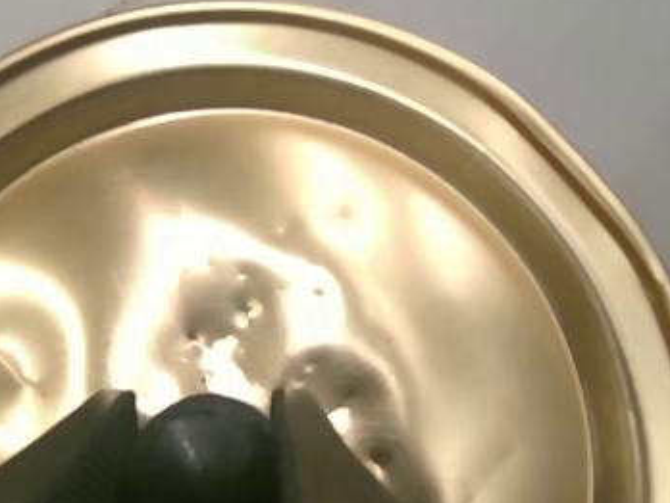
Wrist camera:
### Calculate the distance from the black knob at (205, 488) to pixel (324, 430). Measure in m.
approx. 0.021 metres

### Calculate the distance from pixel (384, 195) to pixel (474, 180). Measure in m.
approx. 0.017 metres

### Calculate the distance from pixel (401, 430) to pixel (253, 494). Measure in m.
approx. 0.032 metres

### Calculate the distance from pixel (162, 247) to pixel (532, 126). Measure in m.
approx. 0.071 metres

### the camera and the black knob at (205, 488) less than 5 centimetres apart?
nope

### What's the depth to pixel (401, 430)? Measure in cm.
approx. 13.4 centimetres

